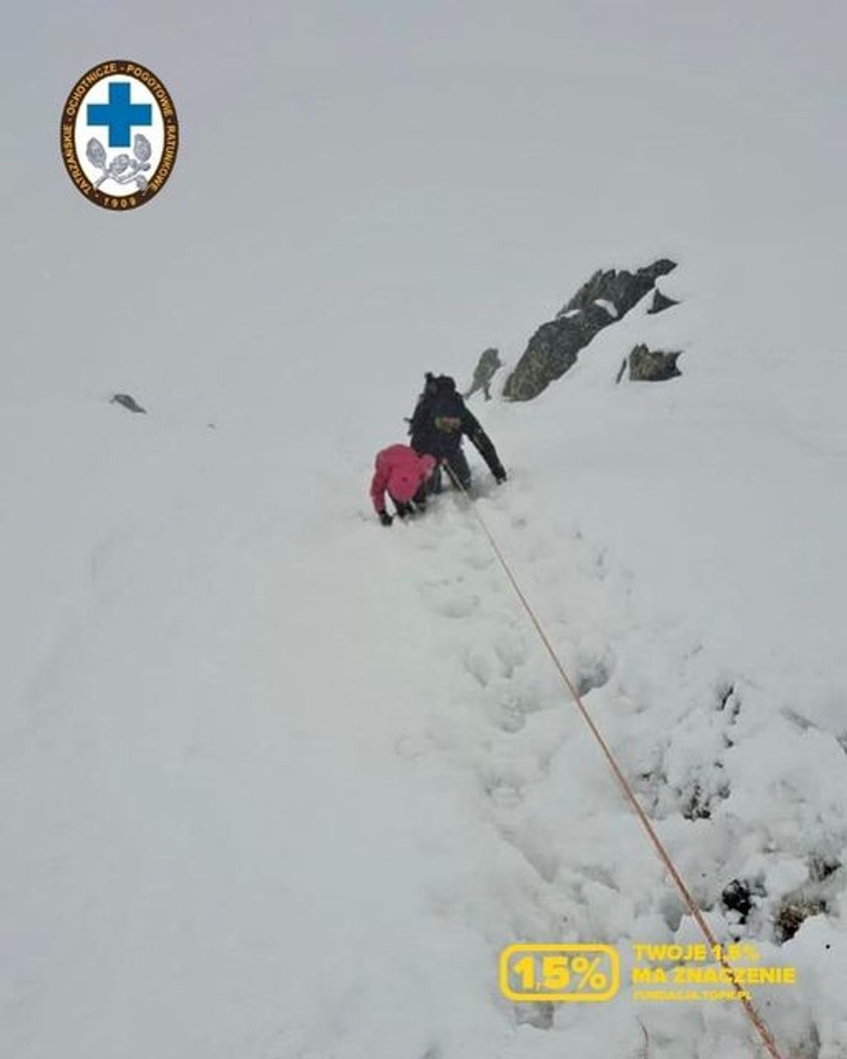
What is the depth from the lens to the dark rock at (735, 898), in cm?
333.2
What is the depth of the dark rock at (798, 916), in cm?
316.0
